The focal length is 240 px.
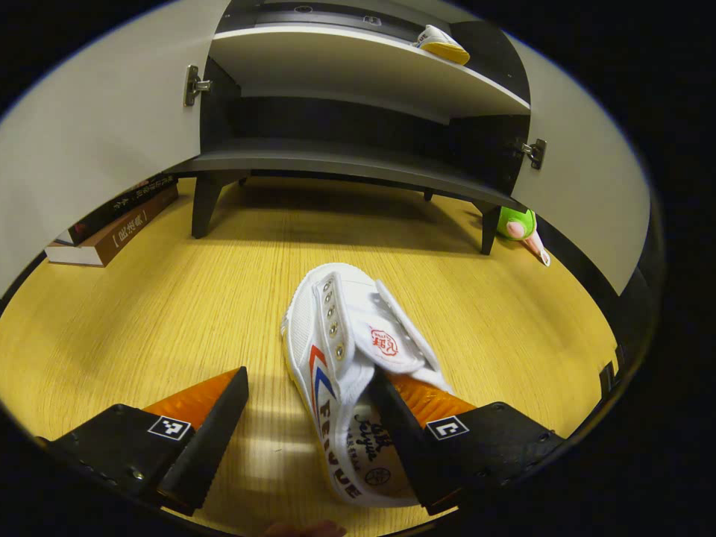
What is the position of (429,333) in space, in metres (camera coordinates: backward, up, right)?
(-0.222, -0.071, 0.073)

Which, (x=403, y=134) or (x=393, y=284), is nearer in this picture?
(x=393, y=284)

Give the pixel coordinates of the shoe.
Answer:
(355, 358)

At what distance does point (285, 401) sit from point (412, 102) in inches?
24.09

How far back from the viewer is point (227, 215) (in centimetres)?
32.6

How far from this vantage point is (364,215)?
410 millimetres

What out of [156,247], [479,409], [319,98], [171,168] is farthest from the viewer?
[319,98]

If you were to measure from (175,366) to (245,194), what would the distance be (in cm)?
38.6

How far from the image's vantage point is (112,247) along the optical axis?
0.18 metres

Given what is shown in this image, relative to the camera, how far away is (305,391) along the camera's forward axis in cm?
12.4

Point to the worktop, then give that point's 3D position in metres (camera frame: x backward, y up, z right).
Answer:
(154, 312), at (-0.159, -0.048, -0.189)

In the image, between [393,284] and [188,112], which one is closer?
[188,112]

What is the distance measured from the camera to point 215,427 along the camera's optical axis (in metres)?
0.07

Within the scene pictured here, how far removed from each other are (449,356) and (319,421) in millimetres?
144

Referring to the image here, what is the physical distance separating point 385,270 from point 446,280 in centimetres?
8.6

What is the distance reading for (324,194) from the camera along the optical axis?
1.529 feet

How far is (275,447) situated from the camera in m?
0.10

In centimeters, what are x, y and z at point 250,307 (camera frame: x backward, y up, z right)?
(-19.9, -4.1, -9.7)

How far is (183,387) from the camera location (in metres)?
0.12
